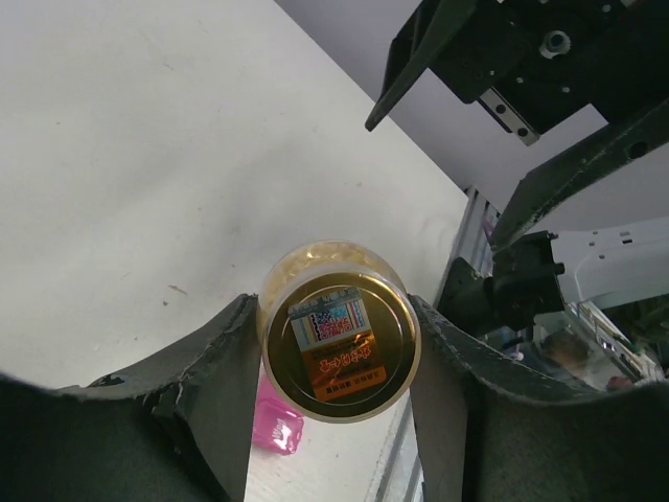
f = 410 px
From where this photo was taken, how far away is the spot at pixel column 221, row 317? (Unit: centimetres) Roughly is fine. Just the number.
12
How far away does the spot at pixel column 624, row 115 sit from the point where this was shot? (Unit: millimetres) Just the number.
208
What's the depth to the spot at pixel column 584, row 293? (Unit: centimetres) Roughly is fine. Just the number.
41
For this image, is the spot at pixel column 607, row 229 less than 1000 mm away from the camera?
Yes.
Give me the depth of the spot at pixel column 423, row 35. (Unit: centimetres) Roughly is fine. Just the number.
21
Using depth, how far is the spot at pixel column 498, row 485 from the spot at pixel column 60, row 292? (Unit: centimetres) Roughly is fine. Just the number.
31
